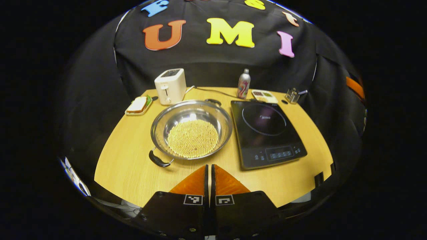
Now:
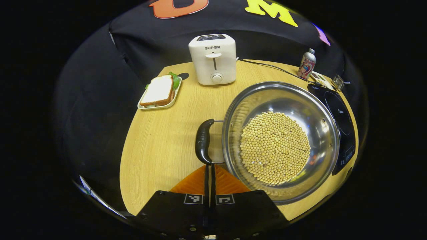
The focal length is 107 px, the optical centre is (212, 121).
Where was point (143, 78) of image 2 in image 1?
[131, 95]
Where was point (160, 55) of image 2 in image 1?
[145, 80]
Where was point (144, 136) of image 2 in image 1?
[125, 128]
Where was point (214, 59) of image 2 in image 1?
[165, 90]
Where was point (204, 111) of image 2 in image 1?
hidden
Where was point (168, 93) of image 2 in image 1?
[142, 107]
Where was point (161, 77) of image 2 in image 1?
[141, 97]
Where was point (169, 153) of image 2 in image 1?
[134, 136]
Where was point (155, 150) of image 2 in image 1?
[128, 135]
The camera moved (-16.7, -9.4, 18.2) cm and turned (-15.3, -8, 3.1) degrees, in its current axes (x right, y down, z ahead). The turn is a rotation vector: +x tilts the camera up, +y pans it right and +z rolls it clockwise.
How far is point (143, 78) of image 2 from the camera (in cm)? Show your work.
Match in image 1: (131, 95)
Lens distortion: too large to triangulate
Estimated depth ≈ 52.0 cm
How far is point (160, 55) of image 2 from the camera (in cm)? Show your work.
Match in image 1: (145, 80)
Lens distortion: too large to triangulate
Estimated depth ≈ 40.7 cm
